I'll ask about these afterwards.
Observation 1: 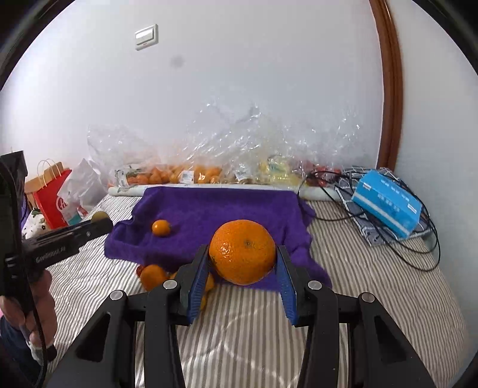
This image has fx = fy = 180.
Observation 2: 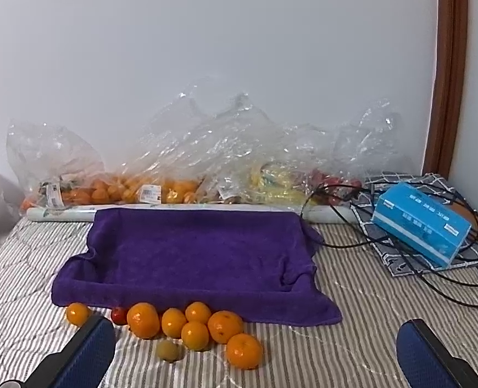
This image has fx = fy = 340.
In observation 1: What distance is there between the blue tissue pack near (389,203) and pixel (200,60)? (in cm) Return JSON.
{"value_cm": 60.0}
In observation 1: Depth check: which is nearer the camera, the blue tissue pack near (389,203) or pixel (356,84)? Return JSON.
{"value": "blue tissue pack near (389,203)"}
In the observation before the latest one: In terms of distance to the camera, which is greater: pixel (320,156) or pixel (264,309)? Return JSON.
{"value": "pixel (320,156)"}
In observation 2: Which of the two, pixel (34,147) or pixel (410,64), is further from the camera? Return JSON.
{"value": "pixel (410,64)"}
